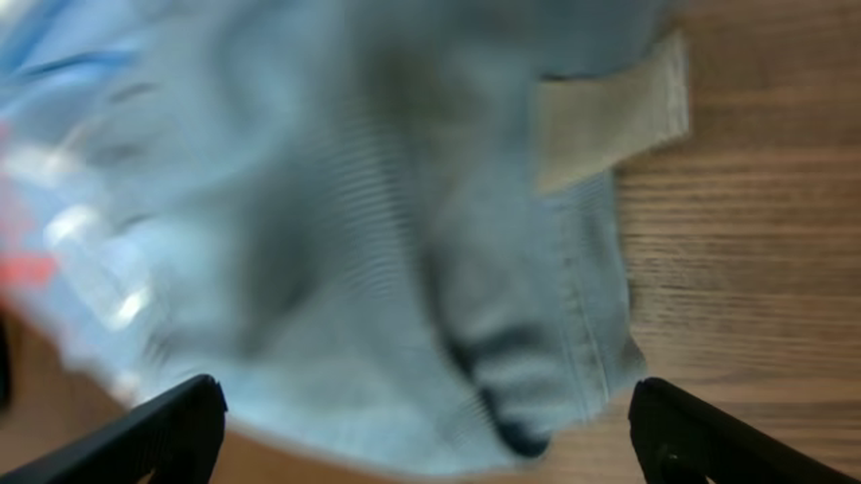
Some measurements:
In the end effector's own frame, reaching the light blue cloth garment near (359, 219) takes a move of 1 inch left, 1 inch up and 3 inches forward.
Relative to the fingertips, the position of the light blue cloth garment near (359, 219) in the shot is higher.
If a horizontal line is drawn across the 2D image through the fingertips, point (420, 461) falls below it.
